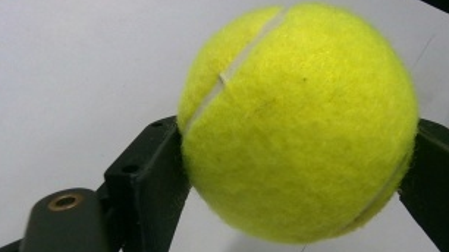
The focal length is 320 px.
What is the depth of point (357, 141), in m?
0.076
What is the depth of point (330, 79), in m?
0.073
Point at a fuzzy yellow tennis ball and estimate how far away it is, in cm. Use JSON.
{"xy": [298, 122], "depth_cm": 7.3}
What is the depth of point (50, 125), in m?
0.195
